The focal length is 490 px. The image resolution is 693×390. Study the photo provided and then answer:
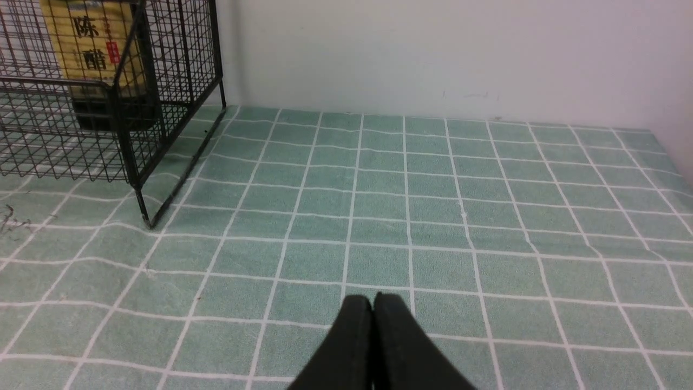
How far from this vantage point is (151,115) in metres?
0.437

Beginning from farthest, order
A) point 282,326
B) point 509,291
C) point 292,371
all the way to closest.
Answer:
point 509,291
point 282,326
point 292,371

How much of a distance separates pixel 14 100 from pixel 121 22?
27.0 centimetres

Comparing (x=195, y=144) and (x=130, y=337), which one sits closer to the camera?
(x=130, y=337)

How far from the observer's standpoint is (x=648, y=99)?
54.9cm

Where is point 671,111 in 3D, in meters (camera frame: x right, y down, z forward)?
(0.354, -0.104, 0.555)

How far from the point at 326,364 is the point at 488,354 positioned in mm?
241

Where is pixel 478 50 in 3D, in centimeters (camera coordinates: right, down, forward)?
(13.1, -16.5, 52.8)

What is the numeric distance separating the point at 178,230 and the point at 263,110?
0.234m

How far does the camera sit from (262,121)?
21.78 inches

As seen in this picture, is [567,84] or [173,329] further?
[567,84]

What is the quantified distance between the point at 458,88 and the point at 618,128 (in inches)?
7.61

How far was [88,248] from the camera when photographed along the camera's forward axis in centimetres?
36.4

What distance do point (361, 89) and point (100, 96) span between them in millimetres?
270

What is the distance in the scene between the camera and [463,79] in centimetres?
54.9

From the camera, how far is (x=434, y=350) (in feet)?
0.287

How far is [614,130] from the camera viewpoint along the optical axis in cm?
56.4

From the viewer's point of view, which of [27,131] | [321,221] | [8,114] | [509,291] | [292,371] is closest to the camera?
[292,371]

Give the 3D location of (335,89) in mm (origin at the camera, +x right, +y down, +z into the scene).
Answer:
(-24, -132, 566)

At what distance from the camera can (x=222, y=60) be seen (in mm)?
551

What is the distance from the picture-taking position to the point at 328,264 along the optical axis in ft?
1.186

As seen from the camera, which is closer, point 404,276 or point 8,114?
point 404,276

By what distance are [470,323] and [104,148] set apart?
38.3cm
